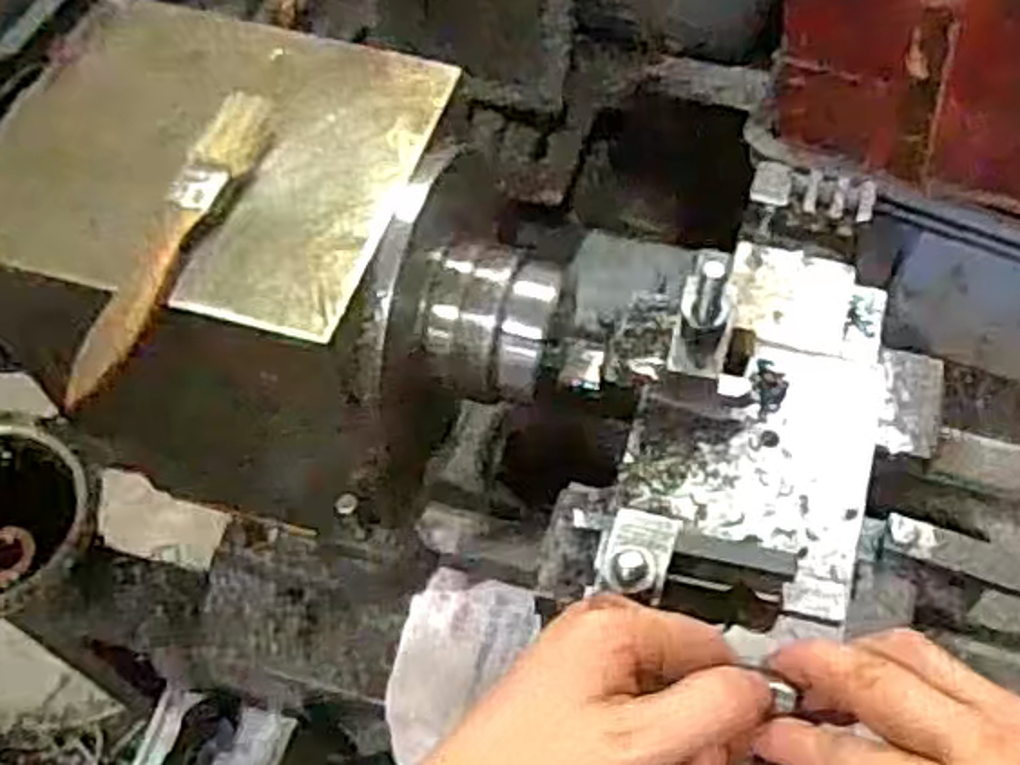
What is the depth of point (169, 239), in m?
0.409
